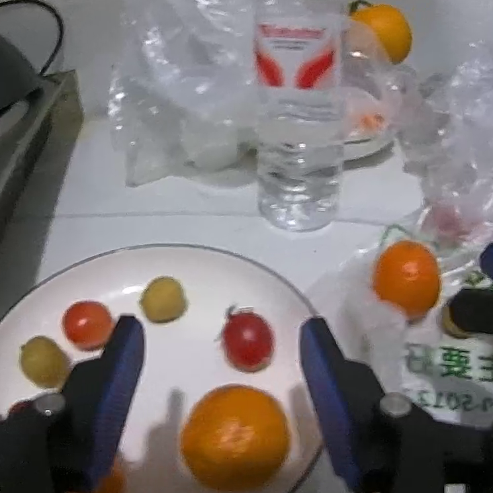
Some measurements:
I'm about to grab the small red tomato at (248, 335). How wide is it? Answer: 1.0 in.
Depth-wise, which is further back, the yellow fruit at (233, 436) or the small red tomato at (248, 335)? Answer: The small red tomato.
